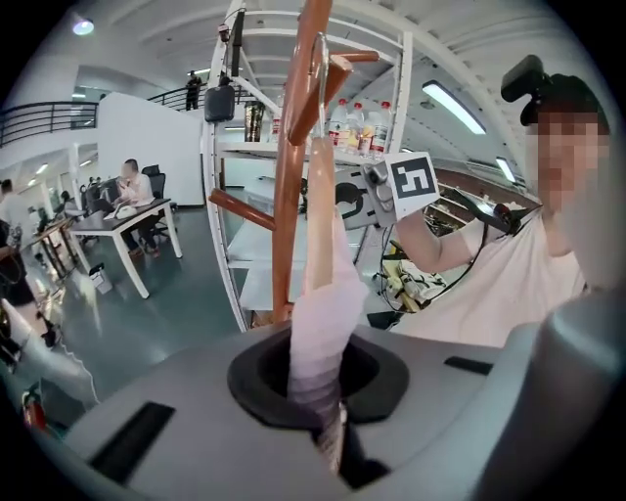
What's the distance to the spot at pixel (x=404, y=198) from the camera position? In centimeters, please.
17.1

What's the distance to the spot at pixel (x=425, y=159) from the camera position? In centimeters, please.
14.8

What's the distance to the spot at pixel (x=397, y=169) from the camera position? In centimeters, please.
16.9

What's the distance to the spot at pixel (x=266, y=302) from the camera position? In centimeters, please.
86.6

